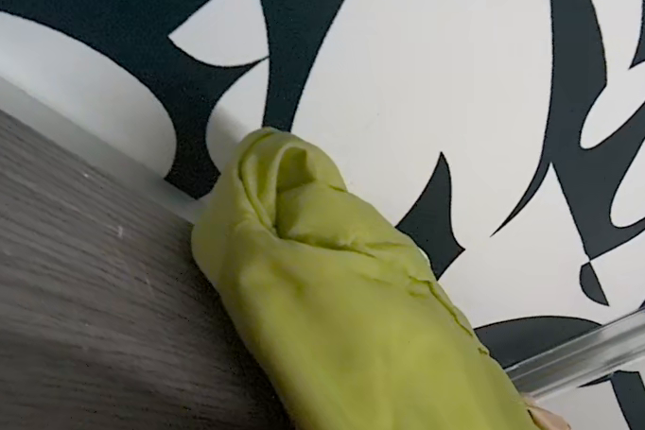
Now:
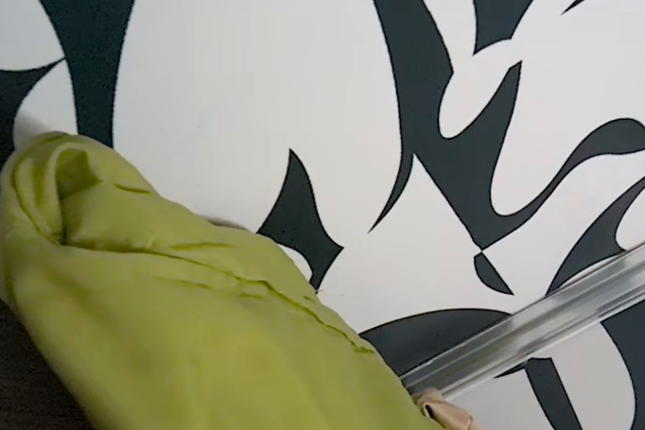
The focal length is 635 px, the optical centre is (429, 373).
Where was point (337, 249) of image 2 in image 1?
[458, 250]
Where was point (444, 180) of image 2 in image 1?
[571, 190]
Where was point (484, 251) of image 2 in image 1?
[592, 261]
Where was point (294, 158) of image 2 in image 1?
[442, 161]
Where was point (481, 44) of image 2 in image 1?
[639, 59]
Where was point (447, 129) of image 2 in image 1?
[587, 140]
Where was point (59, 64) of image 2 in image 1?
[261, 62]
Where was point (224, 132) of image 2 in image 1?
[386, 132]
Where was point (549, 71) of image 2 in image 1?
out of view
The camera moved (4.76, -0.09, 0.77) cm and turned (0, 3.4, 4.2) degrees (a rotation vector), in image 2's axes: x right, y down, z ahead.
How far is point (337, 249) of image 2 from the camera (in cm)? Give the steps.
In image 1: (458, 250)
Lens distortion: small, but non-square pixels can throw off triangulation
Estimated depth ~ 40.1 cm
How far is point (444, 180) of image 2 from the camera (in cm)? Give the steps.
In image 1: (571, 190)
Lens distortion: small, but non-square pixels can throw off triangulation
Estimated depth ~ 38.9 cm
